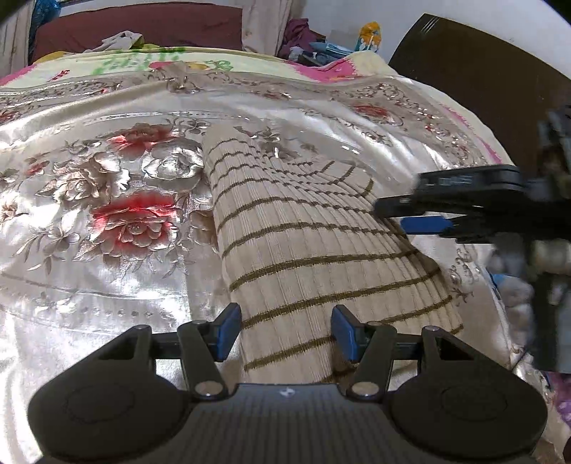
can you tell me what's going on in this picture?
a black gripper with blue fingertips is reaching toward a crumpled grey-brown striped garment on a shiny cover with red and silver flowers.
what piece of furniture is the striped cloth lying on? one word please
bed
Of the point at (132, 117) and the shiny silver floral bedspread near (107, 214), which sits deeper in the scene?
Of the point at (132, 117) and the shiny silver floral bedspread near (107, 214), the one with the larger depth is the point at (132, 117).
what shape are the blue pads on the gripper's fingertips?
small and roughly triangular
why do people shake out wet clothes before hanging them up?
it gets rid of some wrinkles and helps them dry faster.
